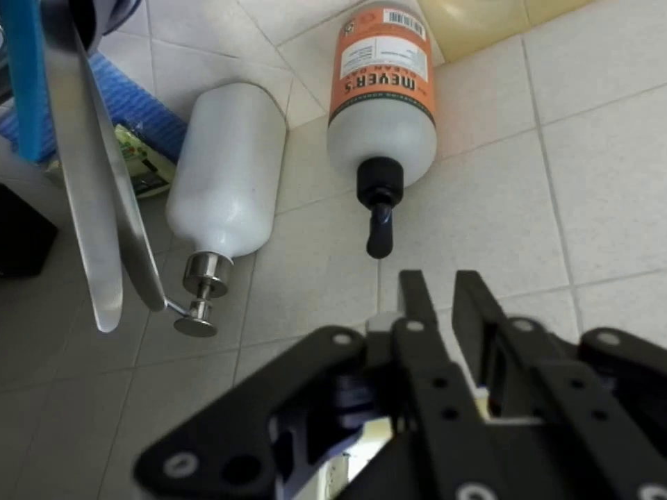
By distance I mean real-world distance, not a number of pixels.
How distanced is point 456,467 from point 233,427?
4.0cm

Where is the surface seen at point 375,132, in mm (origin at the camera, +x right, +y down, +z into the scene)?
(24, -66, 287)

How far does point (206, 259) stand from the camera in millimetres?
344

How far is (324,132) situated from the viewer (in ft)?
1.387

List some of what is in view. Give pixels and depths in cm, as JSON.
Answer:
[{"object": "soap bottle", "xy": [383, 132], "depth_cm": 28.6}, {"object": "white bottle", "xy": [231, 167], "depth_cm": 36.0}]

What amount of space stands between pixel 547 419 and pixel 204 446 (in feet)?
0.203

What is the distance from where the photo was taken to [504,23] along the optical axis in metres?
0.355

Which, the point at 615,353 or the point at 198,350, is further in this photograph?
the point at 198,350

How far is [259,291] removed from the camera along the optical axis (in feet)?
1.226

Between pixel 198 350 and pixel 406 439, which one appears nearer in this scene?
pixel 406 439

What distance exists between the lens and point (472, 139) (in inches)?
13.08

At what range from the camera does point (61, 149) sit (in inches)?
7.80

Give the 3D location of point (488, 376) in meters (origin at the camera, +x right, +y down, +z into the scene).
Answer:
(0.041, 0.034, 0.136)

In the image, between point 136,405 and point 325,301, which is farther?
point 136,405

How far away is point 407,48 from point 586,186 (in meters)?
0.135

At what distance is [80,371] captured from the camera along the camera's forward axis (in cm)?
44.7

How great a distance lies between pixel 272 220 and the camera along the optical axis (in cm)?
38.8

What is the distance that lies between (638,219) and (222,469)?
9.50 inches
